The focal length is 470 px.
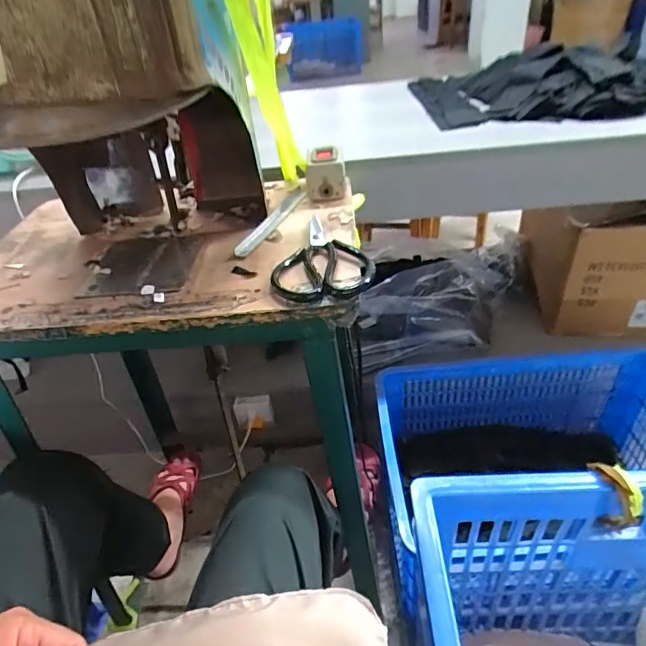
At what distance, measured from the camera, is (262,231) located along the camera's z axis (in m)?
0.580

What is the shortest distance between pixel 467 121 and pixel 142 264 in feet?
2.309

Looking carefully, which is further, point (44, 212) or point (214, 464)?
point (214, 464)

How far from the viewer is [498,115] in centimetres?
89.4

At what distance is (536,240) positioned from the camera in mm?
1259

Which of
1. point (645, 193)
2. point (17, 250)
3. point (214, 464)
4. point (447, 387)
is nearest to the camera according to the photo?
point (17, 250)

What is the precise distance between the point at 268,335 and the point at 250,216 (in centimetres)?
20.5

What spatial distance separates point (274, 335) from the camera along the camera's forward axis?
1.596 ft

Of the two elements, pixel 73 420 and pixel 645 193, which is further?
pixel 73 420

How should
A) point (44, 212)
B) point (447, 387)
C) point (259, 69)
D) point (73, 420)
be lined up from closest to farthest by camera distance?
point (259, 69), point (44, 212), point (447, 387), point (73, 420)

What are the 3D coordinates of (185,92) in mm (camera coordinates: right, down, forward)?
(-110, -184, 373)

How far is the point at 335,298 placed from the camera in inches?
17.93

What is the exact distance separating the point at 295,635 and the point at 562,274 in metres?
1.015

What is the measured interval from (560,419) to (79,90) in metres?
1.127

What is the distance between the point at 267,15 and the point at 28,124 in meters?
0.352

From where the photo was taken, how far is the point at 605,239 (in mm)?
1004

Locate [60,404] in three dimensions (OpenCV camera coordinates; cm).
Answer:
(-63.2, 19.7, 112.9)

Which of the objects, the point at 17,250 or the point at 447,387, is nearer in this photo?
the point at 17,250

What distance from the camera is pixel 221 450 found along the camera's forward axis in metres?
1.260

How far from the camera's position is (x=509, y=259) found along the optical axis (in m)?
1.356

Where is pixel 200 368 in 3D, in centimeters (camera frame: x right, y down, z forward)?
(-27.7, 10.3, 105.6)

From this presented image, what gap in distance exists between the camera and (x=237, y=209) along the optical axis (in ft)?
2.079

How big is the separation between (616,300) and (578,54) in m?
0.541
